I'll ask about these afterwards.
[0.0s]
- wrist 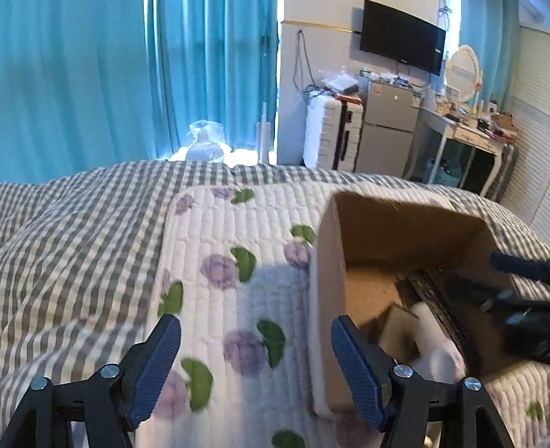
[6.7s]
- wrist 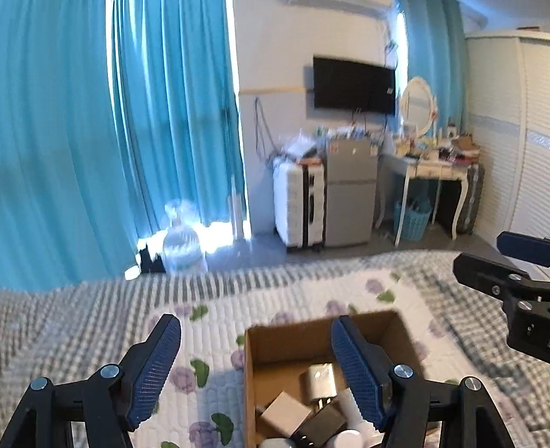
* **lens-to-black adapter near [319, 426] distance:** 0.252 metres
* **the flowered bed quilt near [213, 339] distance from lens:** 0.398 metres
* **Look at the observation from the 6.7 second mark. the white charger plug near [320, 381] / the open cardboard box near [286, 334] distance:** 0.094 metres
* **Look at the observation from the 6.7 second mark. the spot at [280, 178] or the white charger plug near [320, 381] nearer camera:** the white charger plug near [320, 381]
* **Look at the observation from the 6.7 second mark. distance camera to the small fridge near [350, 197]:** 1.833 metres
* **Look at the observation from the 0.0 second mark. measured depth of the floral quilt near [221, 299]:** 0.255 metres
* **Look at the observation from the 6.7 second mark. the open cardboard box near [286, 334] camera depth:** 0.323 metres
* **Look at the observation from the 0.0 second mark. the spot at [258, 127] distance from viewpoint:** 2.009 metres
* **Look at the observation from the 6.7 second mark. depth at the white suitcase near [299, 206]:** 1.768 metres
